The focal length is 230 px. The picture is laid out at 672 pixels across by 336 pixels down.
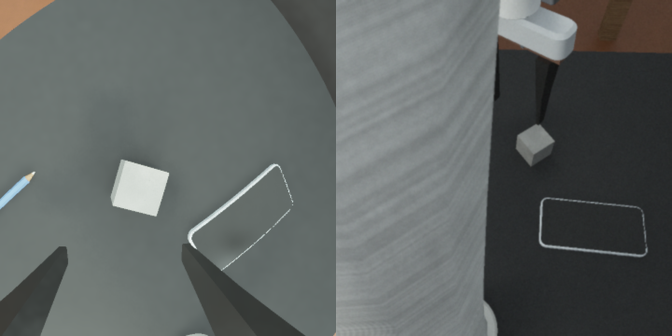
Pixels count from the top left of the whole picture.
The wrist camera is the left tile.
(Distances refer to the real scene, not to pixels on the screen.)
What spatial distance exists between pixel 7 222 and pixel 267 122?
0.347 metres

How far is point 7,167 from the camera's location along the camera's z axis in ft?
0.687

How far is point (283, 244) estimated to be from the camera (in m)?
0.323

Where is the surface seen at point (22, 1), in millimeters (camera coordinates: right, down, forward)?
(-755, -951, 886)

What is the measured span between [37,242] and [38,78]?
0.605ft

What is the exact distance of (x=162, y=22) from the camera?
0.250m

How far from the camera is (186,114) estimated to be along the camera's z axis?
0.864ft

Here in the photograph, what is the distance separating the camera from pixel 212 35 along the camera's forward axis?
0.882 ft

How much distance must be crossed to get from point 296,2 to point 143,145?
481 millimetres

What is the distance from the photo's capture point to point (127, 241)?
0.830ft

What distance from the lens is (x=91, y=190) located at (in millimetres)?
238

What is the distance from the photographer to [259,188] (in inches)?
11.41

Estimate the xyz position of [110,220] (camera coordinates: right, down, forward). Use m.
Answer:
(-0.062, 0.058, 0.246)

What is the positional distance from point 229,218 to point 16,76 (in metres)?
0.301

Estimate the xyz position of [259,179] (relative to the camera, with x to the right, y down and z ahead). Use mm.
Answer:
(118, 15, 289)

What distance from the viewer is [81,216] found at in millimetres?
237

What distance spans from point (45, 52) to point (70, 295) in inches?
11.42
